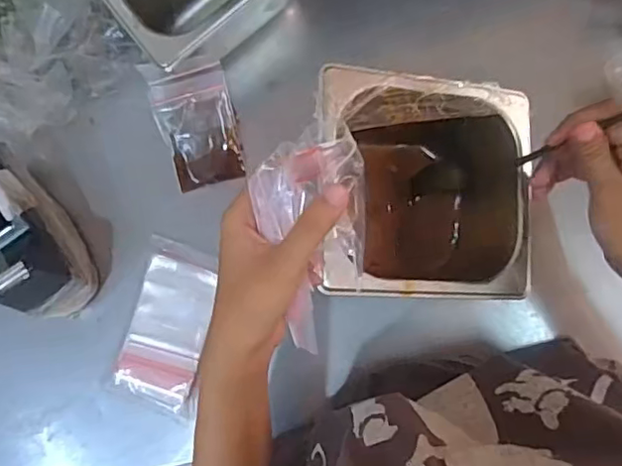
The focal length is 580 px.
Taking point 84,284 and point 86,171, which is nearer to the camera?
point 84,284

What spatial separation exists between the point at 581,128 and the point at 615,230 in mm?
71

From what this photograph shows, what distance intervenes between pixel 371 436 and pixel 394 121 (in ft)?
0.745

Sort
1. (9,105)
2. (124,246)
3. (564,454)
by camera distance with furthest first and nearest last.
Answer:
(124,246) → (9,105) → (564,454)

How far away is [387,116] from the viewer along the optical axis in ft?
1.423

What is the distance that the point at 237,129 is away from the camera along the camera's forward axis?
57.3 centimetres

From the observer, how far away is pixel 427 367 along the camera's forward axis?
45.7 cm

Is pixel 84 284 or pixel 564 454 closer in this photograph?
pixel 564 454

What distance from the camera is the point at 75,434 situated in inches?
21.81

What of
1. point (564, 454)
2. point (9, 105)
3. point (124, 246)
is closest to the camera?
point (564, 454)

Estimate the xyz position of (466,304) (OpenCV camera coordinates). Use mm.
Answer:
(139, 67, 527)

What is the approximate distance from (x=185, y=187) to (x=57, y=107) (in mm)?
136

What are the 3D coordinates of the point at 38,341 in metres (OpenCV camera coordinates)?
(-0.280, 0.113, 0.580)

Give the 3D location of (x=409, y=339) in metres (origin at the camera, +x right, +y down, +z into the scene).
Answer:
(0.090, 0.100, 0.536)

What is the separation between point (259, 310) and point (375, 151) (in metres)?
0.213

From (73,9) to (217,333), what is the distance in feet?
1.194

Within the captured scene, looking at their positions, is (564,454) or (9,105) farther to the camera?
(9,105)

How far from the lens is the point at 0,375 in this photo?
588 mm

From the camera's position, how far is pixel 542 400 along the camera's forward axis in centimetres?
34.3

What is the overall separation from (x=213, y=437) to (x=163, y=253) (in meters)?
0.243

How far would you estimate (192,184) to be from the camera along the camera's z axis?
569 millimetres

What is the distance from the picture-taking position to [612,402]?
37.9 centimetres

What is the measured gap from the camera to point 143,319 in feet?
1.811
